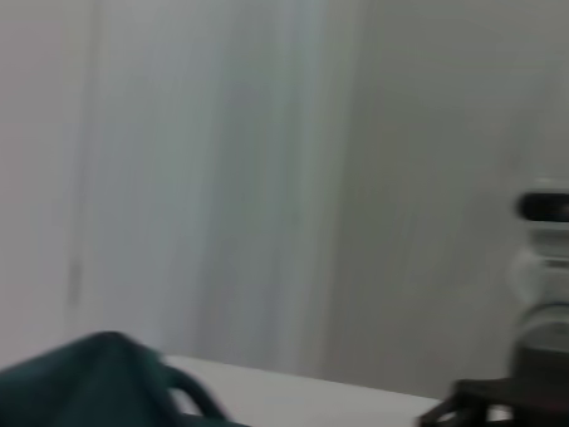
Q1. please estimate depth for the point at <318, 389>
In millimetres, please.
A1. Around 912 mm.

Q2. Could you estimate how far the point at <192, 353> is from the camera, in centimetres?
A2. Estimated at 108.0 cm.

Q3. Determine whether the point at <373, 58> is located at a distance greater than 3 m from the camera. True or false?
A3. false

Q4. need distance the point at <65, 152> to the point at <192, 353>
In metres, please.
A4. Roughly 0.447 m in a straight line.

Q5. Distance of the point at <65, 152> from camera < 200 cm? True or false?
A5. true

